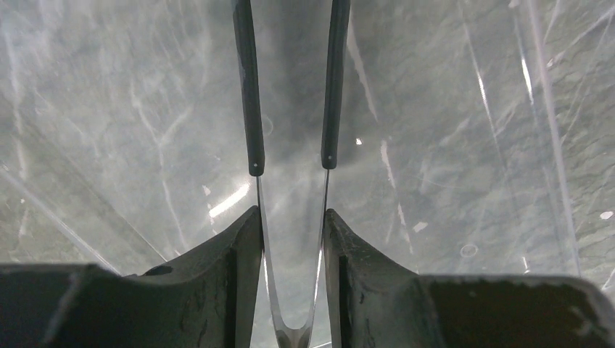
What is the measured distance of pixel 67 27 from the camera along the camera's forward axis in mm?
137

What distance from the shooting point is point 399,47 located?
142 mm

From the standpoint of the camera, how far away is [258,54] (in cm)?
14.3

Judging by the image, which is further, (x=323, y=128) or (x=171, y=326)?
(x=323, y=128)

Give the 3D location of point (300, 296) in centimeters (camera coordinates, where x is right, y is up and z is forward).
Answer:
(-0.4, -8.5, 22.0)

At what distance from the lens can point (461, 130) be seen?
0.161m

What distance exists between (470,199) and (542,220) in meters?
0.051

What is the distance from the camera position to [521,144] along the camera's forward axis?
165 mm

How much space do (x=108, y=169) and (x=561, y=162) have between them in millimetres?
249

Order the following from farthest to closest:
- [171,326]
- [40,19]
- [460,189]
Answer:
[460,189]
[40,19]
[171,326]

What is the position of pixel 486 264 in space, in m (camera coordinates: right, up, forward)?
(0.119, -0.059, 0.206)

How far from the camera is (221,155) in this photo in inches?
6.59

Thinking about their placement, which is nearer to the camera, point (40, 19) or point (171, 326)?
point (171, 326)

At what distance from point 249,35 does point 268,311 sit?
7.26 inches

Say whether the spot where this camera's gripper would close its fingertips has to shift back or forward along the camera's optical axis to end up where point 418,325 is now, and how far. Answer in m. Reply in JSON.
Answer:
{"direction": "back", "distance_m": 0.117}

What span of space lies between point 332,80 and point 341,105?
1.4 centimetres

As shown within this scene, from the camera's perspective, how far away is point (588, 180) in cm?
17.6

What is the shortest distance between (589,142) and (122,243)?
275mm

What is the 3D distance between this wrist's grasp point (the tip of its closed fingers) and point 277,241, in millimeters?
54

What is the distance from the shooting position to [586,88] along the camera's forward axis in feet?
0.494

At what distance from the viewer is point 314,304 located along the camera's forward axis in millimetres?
225

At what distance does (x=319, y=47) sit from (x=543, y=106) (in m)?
0.116

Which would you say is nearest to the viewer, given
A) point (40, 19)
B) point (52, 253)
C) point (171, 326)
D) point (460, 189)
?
point (171, 326)

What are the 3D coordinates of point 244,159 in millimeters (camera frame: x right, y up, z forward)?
(-33, 9, 168)

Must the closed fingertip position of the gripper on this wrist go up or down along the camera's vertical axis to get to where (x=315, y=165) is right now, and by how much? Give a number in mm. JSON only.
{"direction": "up", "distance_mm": 23}

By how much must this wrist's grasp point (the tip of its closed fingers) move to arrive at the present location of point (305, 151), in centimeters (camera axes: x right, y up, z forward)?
(0.6, 3.0, 1.7)
